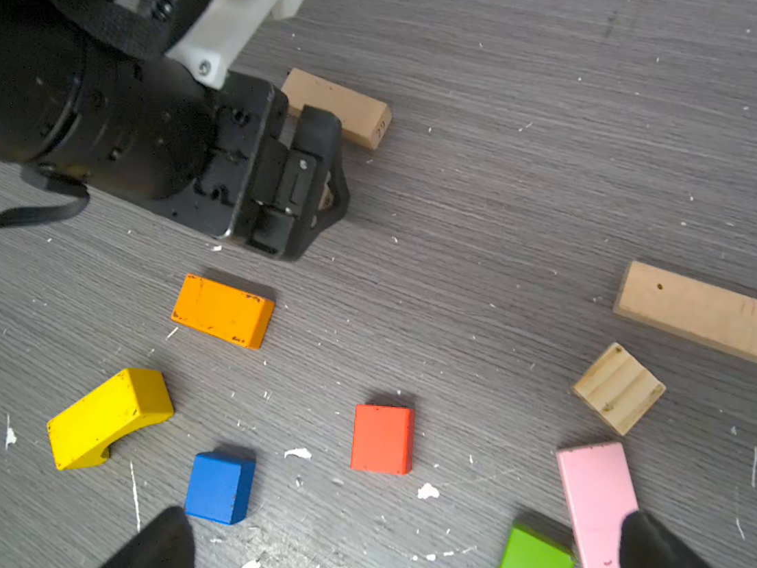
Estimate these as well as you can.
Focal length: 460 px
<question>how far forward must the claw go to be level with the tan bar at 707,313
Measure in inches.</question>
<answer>5 in</answer>
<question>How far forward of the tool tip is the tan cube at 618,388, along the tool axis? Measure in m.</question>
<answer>0.11 m</answer>
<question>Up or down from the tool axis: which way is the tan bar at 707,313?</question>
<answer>down</answer>
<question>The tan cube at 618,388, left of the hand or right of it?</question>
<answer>right</answer>
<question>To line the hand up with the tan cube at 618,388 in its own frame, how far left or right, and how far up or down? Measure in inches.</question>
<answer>right: 4 in, down: 2 in</answer>
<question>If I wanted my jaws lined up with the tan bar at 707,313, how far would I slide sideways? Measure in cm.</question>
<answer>right: 14 cm</answer>
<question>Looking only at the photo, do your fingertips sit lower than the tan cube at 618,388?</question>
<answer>yes</answer>
